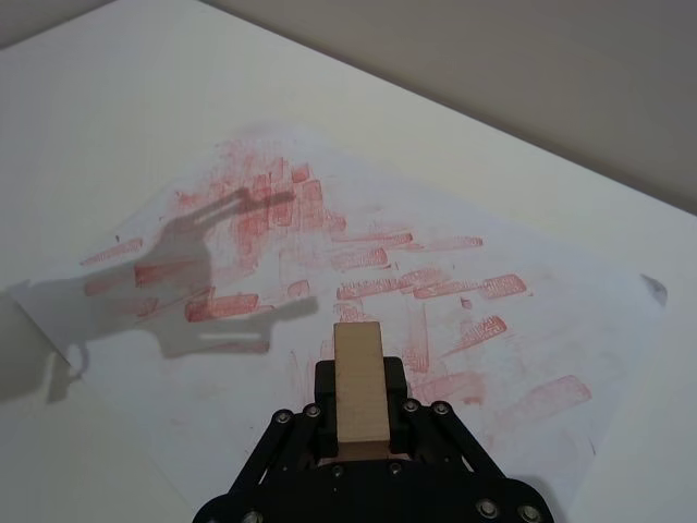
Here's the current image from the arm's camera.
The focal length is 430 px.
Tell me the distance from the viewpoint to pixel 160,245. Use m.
It's roughly 0.268 m from the lens.
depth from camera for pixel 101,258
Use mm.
269 mm or so.
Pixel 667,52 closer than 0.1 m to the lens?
Nope.
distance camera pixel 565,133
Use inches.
10.4 in.
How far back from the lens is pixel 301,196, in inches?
11.0 in or so.
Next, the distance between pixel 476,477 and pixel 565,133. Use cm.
Roughly 23.0 cm.
